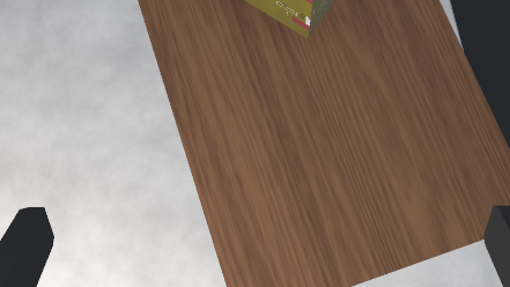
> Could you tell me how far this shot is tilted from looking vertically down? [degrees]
10 deg
